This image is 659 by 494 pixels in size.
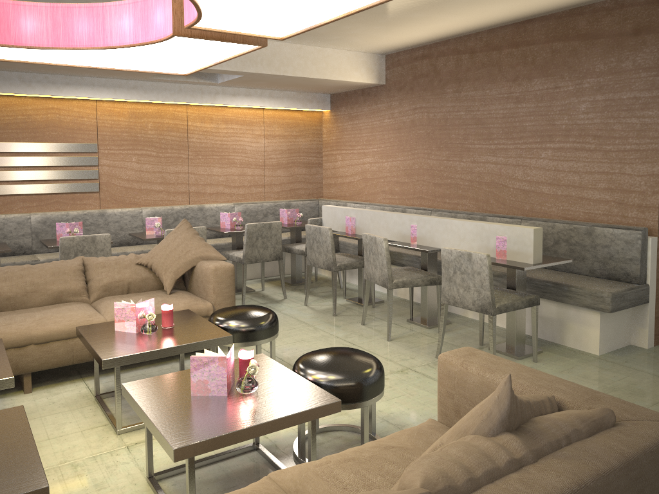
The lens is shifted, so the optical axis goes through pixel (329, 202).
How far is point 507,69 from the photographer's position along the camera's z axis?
496 cm

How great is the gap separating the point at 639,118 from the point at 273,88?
3.90 metres

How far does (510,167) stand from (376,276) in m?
1.63

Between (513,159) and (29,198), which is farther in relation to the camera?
(29,198)

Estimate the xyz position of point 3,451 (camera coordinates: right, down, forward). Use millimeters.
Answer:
(-1040, 795, 1815)

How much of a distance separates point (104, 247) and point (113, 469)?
7.90 feet

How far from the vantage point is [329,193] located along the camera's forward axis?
7.36 m

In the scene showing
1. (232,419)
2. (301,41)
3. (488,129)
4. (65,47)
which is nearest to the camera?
(232,419)

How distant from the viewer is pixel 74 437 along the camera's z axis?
276cm

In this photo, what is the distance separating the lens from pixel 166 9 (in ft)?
8.52

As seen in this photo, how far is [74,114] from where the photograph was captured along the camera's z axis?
5.76 m

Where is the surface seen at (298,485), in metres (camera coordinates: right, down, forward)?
(-0.09, 0.82, 1.65)

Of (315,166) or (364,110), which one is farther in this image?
(315,166)

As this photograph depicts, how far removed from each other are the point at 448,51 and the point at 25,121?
4.16 metres

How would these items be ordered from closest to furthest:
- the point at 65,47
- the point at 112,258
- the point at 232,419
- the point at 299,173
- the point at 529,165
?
the point at 232,419 < the point at 65,47 < the point at 112,258 < the point at 529,165 < the point at 299,173

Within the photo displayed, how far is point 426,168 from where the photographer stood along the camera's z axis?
585 cm

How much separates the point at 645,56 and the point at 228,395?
11.9 feet

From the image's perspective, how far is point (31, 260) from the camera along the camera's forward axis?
16.8ft

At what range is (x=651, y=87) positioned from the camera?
396 cm

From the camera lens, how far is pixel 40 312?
11.6 ft

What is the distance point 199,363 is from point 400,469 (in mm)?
905

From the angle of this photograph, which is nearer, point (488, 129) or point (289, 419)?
point (289, 419)

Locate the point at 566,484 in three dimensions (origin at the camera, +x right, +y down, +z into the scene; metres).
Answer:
(0.51, 0.61, 1.23)
